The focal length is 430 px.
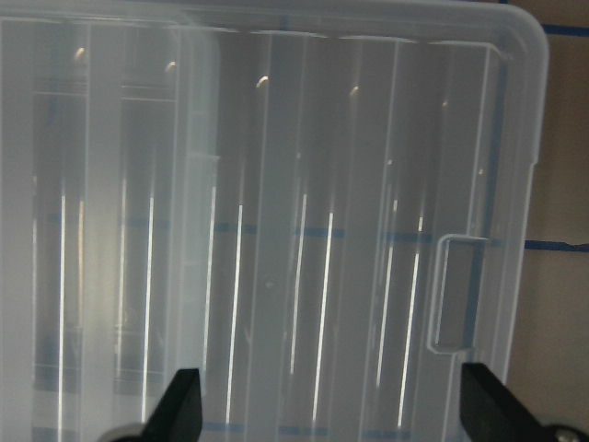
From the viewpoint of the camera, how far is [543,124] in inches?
18.87

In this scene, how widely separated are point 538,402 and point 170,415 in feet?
1.782

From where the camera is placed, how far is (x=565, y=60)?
471mm

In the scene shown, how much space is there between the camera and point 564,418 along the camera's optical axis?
0.512 m

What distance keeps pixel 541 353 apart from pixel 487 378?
0.459 metres

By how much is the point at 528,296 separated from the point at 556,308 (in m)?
0.038

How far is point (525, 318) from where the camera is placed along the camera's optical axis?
19.83 inches

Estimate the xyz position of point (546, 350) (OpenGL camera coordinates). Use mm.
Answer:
(298, -154, -508)

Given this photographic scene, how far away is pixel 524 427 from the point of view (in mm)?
110

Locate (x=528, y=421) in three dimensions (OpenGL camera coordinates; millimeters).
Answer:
(61, -52, -111)

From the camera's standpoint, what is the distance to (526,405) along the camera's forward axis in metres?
0.516

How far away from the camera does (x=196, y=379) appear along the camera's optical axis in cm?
13.7

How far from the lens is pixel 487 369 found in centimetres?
13.6

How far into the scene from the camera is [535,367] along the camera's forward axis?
20.11 inches

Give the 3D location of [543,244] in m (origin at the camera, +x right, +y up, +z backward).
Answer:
(0.286, -0.027, -0.494)
